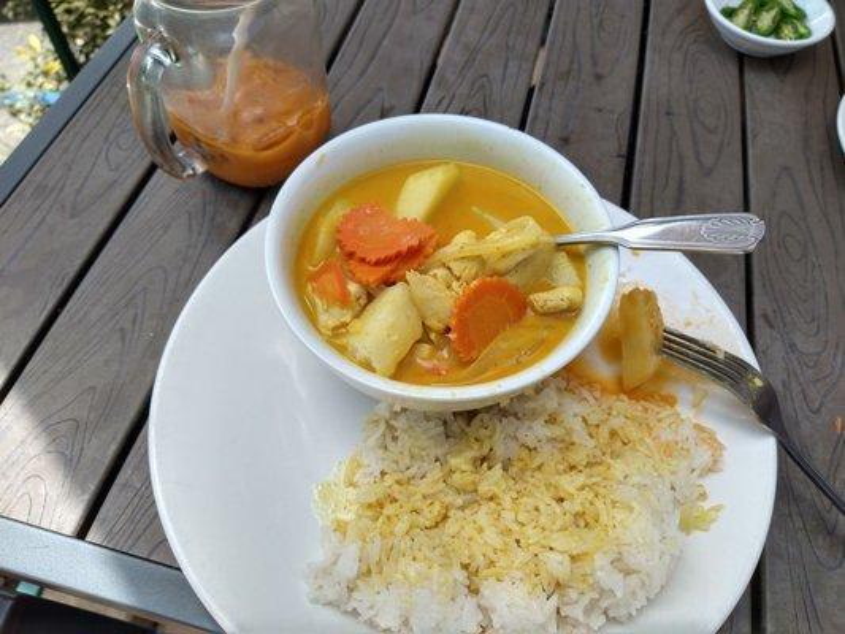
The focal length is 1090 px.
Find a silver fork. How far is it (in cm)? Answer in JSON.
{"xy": [744, 392], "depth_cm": 46.8}
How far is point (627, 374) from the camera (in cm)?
47.6
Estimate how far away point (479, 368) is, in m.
0.445
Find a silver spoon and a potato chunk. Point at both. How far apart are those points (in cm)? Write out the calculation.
Silver spoon: pixel (680, 233), depth: about 45.3 cm
Potato chunk: pixel (639, 336), depth: about 47.1 cm
Gap in the image plane: about 4.5 cm
Depth gap = 47.1 - 45.3 = 1.8 cm
Distance = sqrt(gap in the image plane^2 + depth gap^2) = sqrt(4.5^2 + 1.8^2) = 4.8 cm
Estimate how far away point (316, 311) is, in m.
0.458
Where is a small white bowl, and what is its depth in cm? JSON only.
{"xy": [462, 149], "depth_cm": 49.6}
